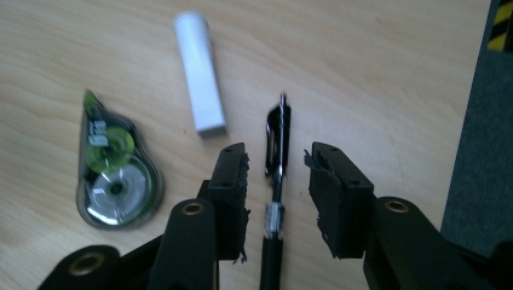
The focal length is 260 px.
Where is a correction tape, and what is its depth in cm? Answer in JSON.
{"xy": [120, 190], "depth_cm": 15.9}
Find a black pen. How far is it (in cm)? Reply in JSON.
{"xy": [278, 117], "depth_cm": 18.4}
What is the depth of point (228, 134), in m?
0.18
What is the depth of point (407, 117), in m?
0.18
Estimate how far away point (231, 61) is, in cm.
20.3
